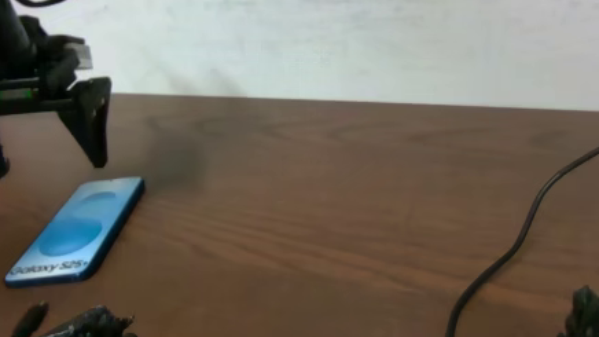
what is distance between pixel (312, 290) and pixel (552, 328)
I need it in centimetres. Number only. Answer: 16.6
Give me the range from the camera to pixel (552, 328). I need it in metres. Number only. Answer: 0.273
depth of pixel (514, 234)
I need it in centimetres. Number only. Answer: 35.5
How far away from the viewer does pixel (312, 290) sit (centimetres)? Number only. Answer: 33.3
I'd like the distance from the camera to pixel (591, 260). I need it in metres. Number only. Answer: 0.317
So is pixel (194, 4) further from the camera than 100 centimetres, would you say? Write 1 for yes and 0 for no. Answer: 0
